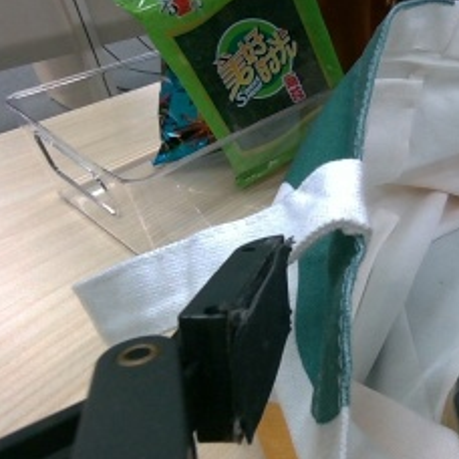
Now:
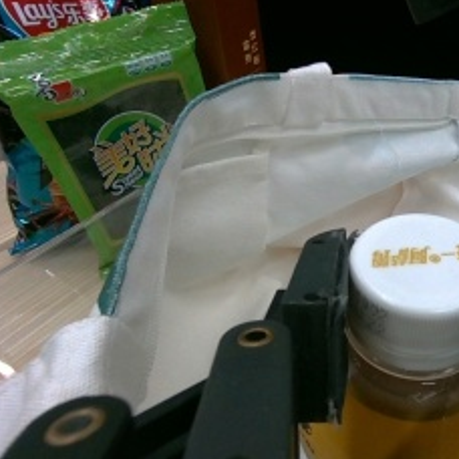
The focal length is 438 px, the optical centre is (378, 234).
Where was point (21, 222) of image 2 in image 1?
[168, 135]
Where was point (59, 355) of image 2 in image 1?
[324, 180]
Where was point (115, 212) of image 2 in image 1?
[256, 133]
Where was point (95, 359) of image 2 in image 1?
[357, 186]
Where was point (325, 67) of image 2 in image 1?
out of view
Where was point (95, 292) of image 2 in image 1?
[226, 207]
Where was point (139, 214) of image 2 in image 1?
[368, 86]
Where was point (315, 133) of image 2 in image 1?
out of view
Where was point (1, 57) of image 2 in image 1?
out of view
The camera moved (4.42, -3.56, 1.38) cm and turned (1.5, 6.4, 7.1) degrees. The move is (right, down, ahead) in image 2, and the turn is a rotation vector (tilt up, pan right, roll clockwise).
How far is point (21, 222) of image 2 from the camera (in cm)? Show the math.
Same point in image 1: (168, 135)
Lens distortion: too large to triangulate
Depth ≈ 30.5 cm
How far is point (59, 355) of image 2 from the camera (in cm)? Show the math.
Same point in image 1: (324, 180)
Lens distortion: small
Corrected for the turn = (324, 180) rotated by (-1.5, -6.4, -7.1) degrees = (268, 201)
Shift in x = 268 - 59 = 209 px
Pixels from centre = 268 - 378 = -110 px
Depth = (focal length × move right - pixels from centre × move ahead) / shift = (438 × 4.42 - (-110) × 1.38) / 209 = (1935.96 - (-151.8)) / 209 = 2087.76 / 209 = 10.0 cm
